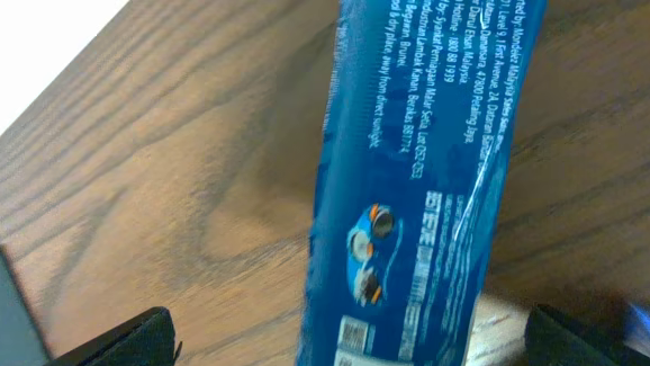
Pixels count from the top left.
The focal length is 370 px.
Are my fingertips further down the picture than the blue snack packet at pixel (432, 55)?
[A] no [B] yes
[B] yes
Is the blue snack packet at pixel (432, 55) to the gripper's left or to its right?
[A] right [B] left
[A] right
